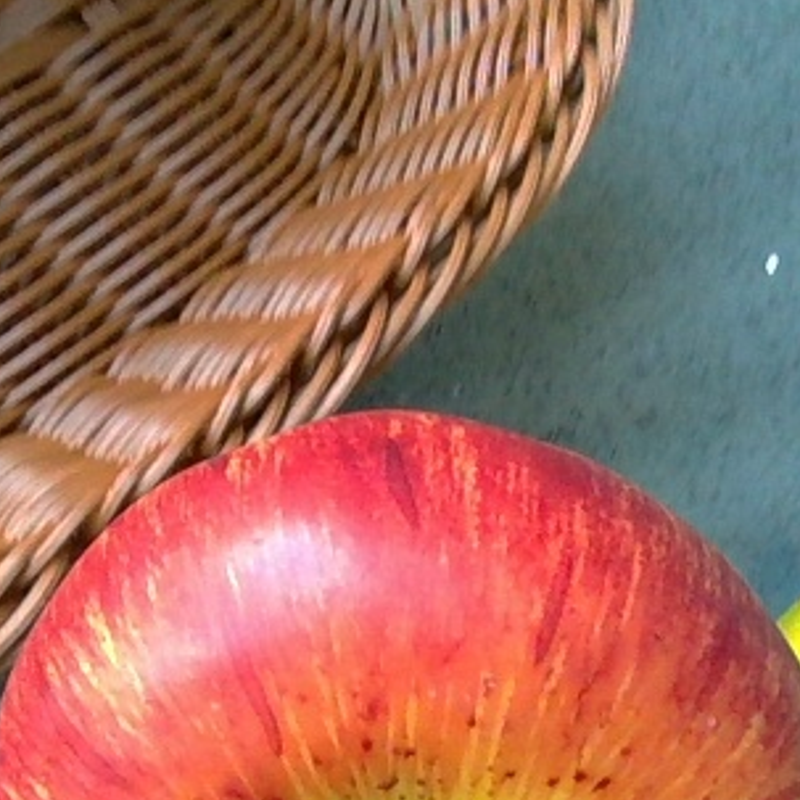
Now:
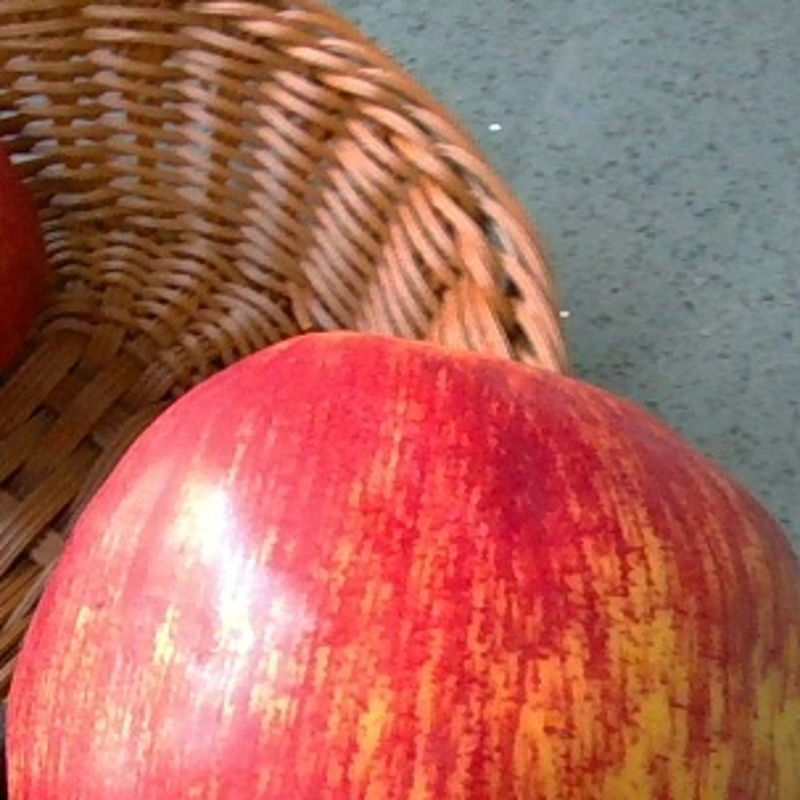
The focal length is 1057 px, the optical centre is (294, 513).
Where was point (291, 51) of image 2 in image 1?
out of view
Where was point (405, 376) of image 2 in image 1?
moved
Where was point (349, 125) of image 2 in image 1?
out of view
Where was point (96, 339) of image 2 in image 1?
out of view
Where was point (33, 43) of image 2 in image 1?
out of view
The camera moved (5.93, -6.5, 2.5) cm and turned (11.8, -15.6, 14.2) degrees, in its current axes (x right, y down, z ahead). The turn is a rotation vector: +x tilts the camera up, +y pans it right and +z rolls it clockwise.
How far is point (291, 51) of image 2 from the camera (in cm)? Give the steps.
In image 1: out of view, so can't triangulate
Estimated depth ≈ 23.5 cm
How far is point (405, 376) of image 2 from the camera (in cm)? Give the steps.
In image 1: it moved, so can't triangulate
Estimated depth ≈ 8.1 cm
